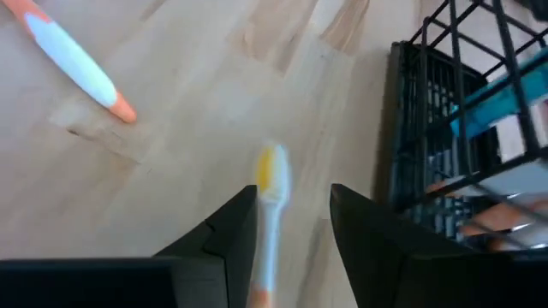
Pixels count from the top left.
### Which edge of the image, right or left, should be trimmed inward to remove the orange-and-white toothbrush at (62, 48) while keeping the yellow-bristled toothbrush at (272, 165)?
Left.

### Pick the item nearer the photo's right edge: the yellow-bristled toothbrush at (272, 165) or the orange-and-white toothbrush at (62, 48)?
The yellow-bristled toothbrush.

